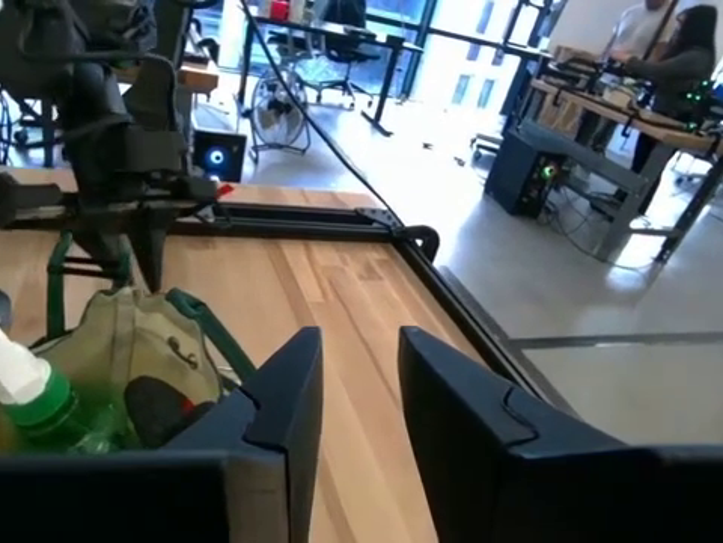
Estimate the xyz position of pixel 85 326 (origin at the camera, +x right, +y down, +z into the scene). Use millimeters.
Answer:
(-161, 32, 272)

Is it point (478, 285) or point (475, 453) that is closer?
point (475, 453)

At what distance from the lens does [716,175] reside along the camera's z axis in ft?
10.715

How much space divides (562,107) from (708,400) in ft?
6.468

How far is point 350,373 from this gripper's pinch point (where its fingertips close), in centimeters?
40.3

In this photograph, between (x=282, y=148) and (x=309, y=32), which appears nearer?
(x=282, y=148)

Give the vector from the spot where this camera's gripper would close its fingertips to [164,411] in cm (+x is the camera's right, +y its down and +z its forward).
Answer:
(-10.6, 5.6, 14.2)

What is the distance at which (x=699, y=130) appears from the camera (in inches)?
119.85

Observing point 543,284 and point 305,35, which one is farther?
point 305,35

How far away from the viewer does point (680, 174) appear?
3757 millimetres

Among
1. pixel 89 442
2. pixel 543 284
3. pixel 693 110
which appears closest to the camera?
pixel 89 442

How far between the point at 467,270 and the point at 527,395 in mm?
2614

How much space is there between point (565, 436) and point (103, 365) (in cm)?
26.7

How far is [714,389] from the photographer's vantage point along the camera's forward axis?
2270mm

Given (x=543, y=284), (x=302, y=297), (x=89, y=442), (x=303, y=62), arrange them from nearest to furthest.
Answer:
(x=89, y=442), (x=302, y=297), (x=543, y=284), (x=303, y=62)

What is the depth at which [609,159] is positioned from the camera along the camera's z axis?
3.060 metres

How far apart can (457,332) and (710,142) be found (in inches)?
117.16

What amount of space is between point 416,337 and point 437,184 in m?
3.634

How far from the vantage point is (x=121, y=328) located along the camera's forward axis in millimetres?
274

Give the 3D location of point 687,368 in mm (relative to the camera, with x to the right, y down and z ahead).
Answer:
(1494, 447, 2364)

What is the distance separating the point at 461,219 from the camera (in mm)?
3191

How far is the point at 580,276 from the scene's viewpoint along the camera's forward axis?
2910mm

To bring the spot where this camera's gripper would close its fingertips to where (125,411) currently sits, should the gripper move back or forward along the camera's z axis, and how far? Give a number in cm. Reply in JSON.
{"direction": "forward", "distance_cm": 14.7}

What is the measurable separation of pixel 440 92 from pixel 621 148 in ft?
6.838

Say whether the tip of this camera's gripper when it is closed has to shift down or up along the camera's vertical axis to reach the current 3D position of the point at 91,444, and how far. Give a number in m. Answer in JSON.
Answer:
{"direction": "down", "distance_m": 0.071}

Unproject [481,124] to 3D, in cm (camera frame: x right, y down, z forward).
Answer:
(111.4, -138.0, 469.7)

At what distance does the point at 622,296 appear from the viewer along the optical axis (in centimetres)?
283.6
